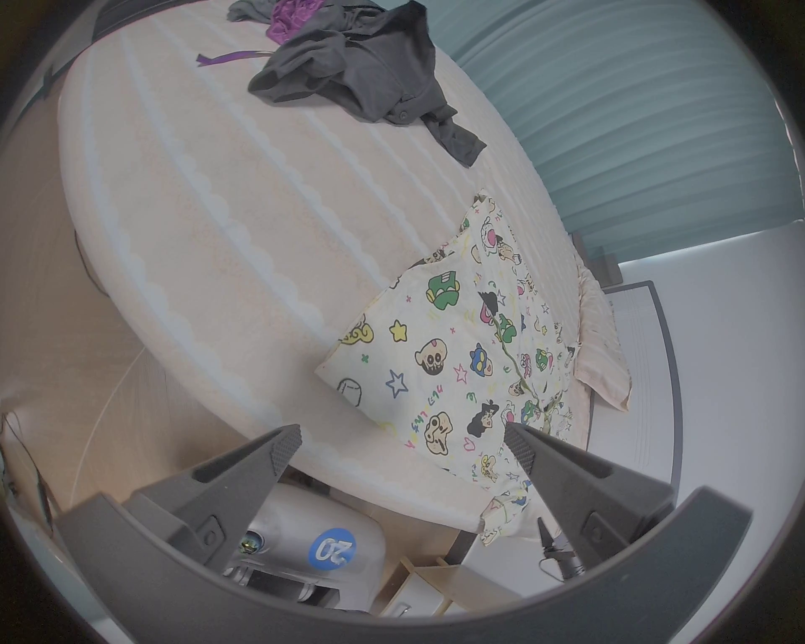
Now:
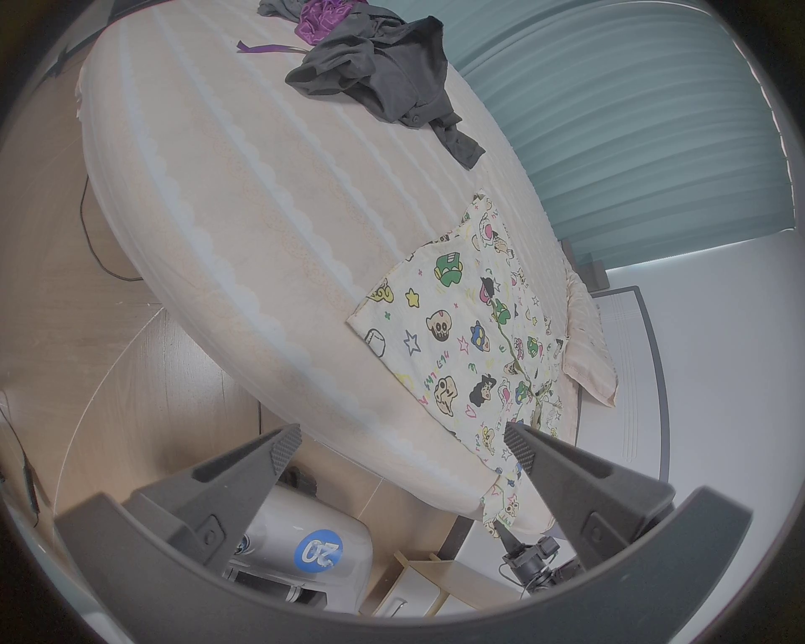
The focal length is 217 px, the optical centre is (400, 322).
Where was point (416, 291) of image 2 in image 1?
[403, 322]
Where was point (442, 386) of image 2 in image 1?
[434, 424]
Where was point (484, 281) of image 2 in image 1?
[486, 297]
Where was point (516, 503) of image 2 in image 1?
[520, 514]
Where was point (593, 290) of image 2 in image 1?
[606, 285]
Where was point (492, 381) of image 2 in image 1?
[494, 408]
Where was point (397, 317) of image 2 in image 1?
[378, 358]
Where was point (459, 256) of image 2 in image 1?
[455, 275]
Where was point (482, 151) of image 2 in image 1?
[482, 145]
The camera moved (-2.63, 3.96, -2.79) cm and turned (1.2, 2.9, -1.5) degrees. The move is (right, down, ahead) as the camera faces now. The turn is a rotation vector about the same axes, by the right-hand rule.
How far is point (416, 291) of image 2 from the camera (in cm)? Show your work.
Match in image 1: (403, 322)
Lens distortion: small
Without the rotation = (403, 322) rotated by (-1.2, -2.9, 1.5) degrees = (392, 326)
Parallax in y = 326 - 291 = 35 px
Pixels from centre = 326 - 322 = 4 px
Depth = (focal length · move down - pixels from centre · move ahead) / parallax = (217 · 3.96 - 4 · (-2.79)) / 35 = (859.32 - (-11.16)) / 35 = 870.48 / 35 = 24.9 cm
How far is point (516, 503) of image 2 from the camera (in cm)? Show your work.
Match in image 1: (520, 514)
Lens distortion: too large to triangulate
Depth by eye ≈ 36.3 cm
